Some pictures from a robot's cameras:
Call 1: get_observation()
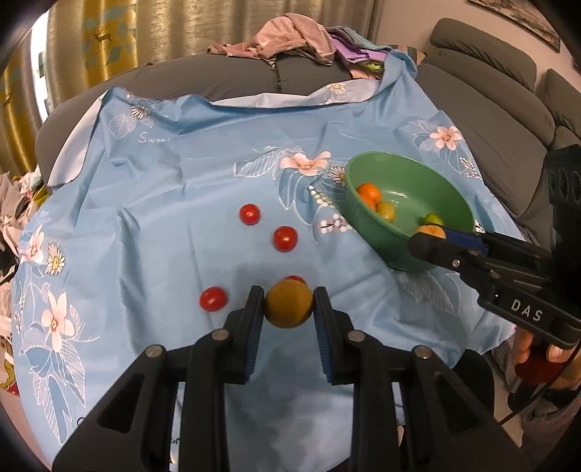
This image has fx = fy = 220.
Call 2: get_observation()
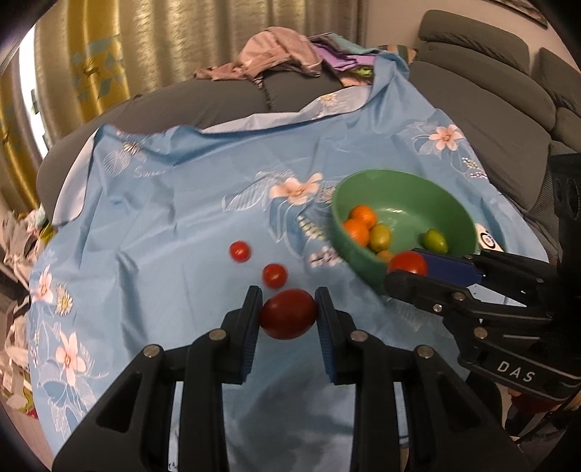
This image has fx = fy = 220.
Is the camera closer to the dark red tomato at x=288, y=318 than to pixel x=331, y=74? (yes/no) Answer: yes
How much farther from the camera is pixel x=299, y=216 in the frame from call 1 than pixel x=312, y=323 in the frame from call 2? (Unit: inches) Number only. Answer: 8.3
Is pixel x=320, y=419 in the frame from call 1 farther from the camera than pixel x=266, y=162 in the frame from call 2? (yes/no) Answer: no
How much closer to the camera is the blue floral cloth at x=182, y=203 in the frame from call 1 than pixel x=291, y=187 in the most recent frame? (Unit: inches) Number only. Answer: 3.1
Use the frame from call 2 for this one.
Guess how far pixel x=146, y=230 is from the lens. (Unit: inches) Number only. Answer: 11.9
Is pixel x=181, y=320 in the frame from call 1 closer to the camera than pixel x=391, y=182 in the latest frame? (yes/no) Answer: yes
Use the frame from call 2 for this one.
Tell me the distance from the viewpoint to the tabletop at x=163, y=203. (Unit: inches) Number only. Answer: 13.8
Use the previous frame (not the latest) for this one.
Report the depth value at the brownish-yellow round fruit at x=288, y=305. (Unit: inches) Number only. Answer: 4.1
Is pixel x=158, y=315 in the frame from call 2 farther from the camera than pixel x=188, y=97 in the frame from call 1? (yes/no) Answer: no
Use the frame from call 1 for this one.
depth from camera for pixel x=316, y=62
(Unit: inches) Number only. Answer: 21.4
